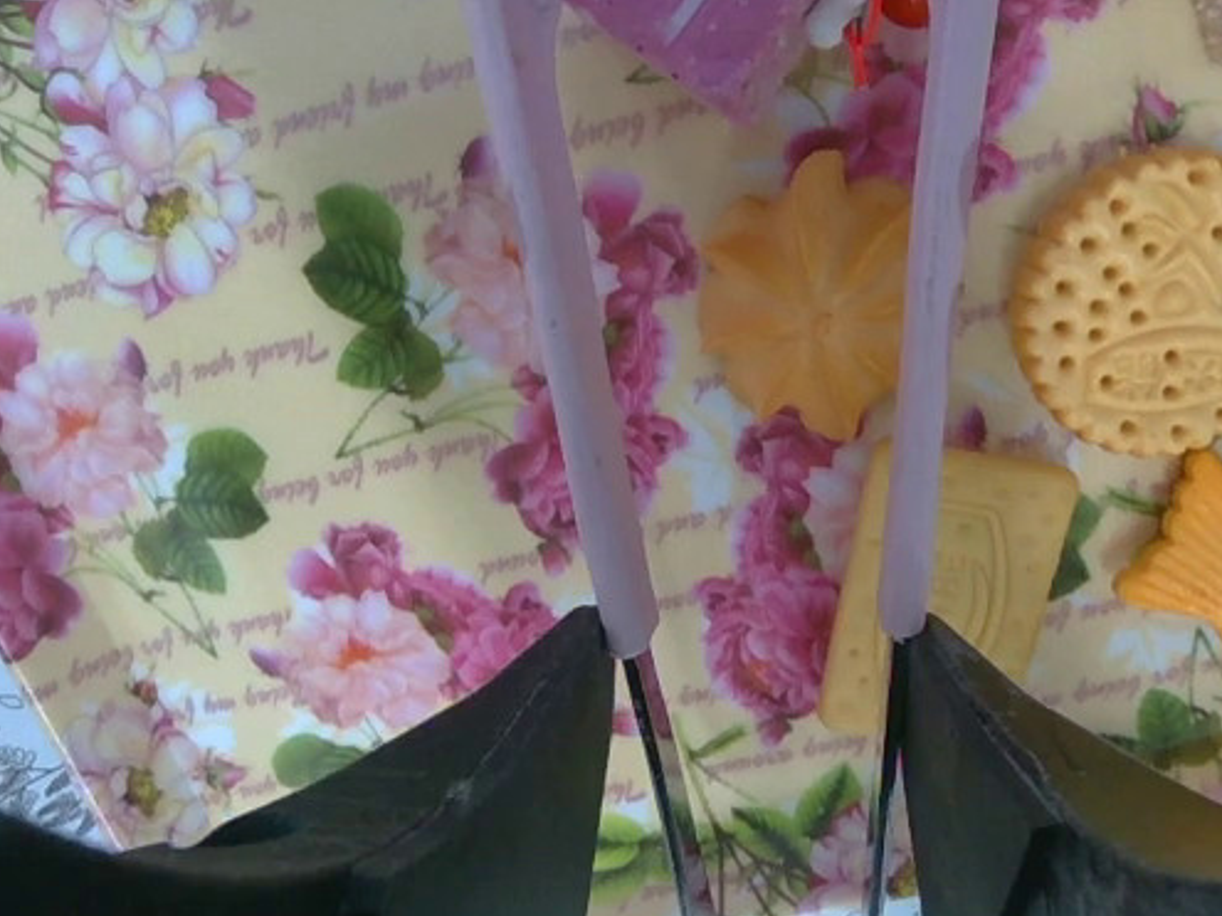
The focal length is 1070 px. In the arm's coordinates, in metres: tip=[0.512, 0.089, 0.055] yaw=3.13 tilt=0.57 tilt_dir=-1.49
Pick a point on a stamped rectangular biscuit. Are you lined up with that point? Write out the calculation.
Stamped rectangular biscuit: at (1008, 497)
Spot straight below the gripper: (772, 533)
Error right in the picture ≈ 0.040 m
Error up in the picture ≈ 0.009 m
Picture right, in the arm's axes = (cos(yaw), sin(yaw)) = (cos(3.13), sin(3.13)) = (-1.000, 0.012)
Picture up, in the arm's axes = (-sin(yaw), cos(yaw)) = (-0.012, -1.000)
Move = error right · picture right + error up · picture up = 0.040 · (-1.000, 0.012) + 0.009 · (-0.012, -1.000) = (-0.040, -0.009) m
New position = tip + move = (0.512, 0.089) + (-0.040, -0.009) = (0.472, 0.080) m
Length of the move = √((-0.040)² + (-0.009)²) = 0.041 m
Lined up (within 0.02 m)? 0.041 ≥ 0.02, so no
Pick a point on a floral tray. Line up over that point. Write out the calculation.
Floral tray: at (92, 114)
Spot straight below the gripper: (772, 533)
Error right in the picture ≈ -0.111 m
Error up in the picture ≈ 0.072 m
Picture right, in the arm's axes = (cos(yaw), sin(yaw)) = (cos(3.13), sin(3.13)) = (-1.000, 0.012)
Picture up, in the arm's axes = (-sin(yaw), cos(yaw)) = (-0.012, -1.000)
Move = error right · picture right + error up · picture up = -0.111 · (-1.000, 0.012) + 0.072 · (-0.012, -1.000) = (0.110, -0.073) m
New position = tip + move = (0.512, 0.089) + (0.110, -0.073) = (0.622, 0.016) m
Length of the move = √(0.110² + (-0.073)²) = 0.132 m
Lined up already (within 0.02 m)? 0.132 ≥ 0.02, so no
